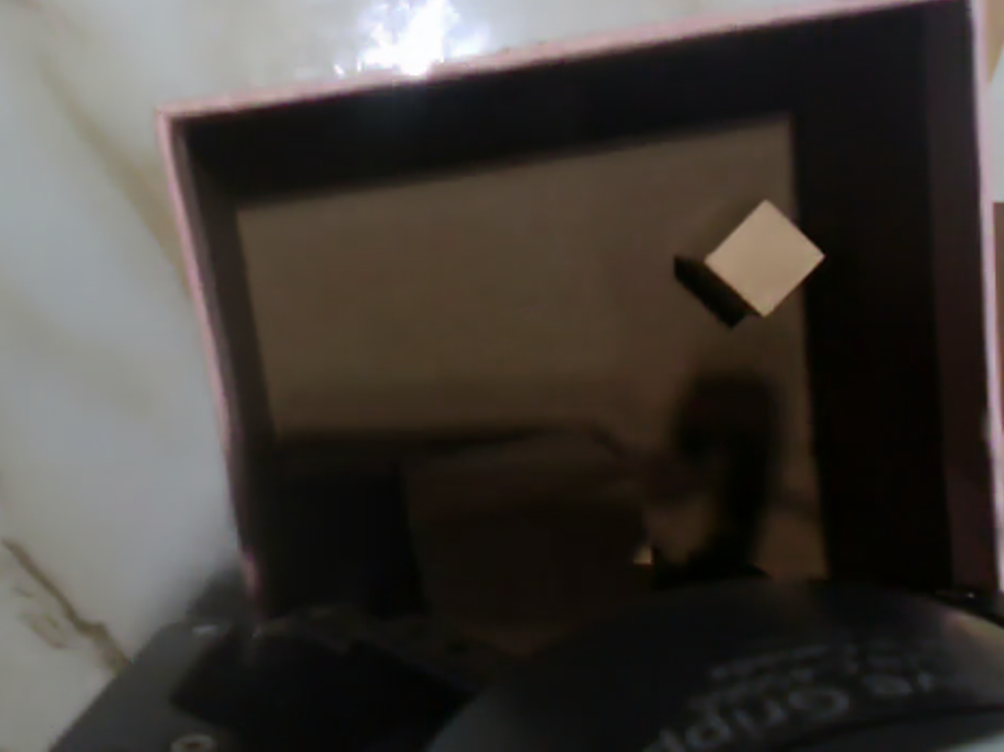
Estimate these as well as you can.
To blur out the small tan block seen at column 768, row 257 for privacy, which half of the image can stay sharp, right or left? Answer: Left.
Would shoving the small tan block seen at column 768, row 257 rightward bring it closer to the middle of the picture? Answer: No.
